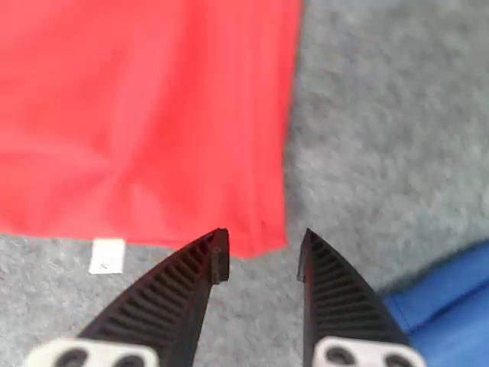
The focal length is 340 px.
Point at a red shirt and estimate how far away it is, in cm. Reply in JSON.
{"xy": [260, 230], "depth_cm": 18.0}
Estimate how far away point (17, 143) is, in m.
0.164
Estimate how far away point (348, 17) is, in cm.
14.2
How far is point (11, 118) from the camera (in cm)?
15.9
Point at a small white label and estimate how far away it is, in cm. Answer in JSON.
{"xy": [107, 254], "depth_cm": 18.8}
